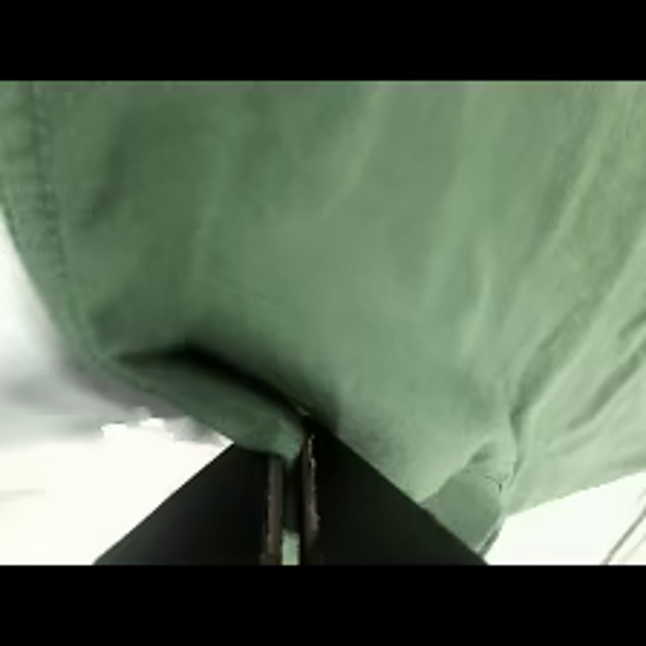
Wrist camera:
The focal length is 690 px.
**What distance separates the spot at (36, 338) from the camera? (in cm)**
11.1

**What is the distance between the camera and the spot at (180, 151)? (in cm)**
10.5

**Depth-wise, which is further back, the spot at (183, 145) or the spot at (62, 465)?**
spot at (62, 465)

**hey which is further back, the spot at (62, 459) or the spot at (53, 243)**
spot at (62, 459)

**Tell me how far it is between the spot at (62, 459) and the spot at (171, 145). (in cm)**
6.3

**What distance is the spot at (171, 145) from the camera at? (in cm)**
10.3

